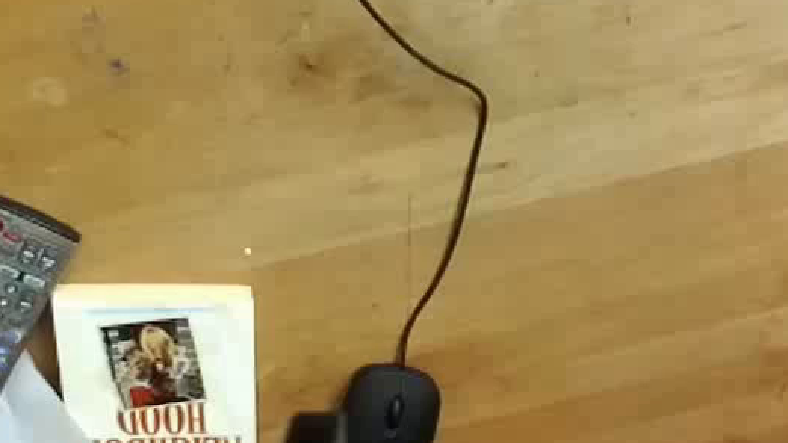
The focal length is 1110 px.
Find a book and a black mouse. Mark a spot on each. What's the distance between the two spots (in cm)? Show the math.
Book: pixel (155, 340), depth ≈ 60.5 cm
Black mouse: pixel (390, 408), depth ≈ 65.0 cm
Gap in the image plane ≈ 13.3 cm
Depth gap = 65.0 − 60.5 = 4.5 cm
Total distance = √(gap in the image plane² + depth gap²) = √(13.3² + 4.5²) = 14.0 cm
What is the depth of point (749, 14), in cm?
56.3
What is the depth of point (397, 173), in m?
0.59
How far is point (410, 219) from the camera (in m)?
0.60
